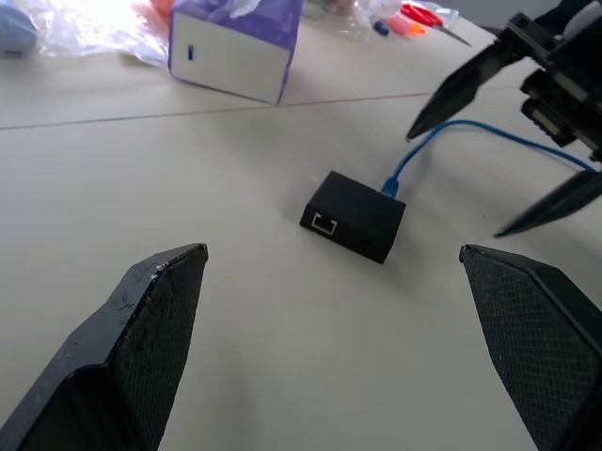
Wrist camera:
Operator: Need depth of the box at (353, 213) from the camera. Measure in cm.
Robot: 21.0 centimetres.
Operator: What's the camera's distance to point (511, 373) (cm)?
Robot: 7.8 centimetres.
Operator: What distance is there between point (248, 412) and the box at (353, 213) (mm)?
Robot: 123 millimetres.
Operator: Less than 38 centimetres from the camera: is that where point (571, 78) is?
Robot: Yes.
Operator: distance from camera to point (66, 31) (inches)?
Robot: 10.4 inches.
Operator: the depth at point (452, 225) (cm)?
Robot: 24.6 centimetres.
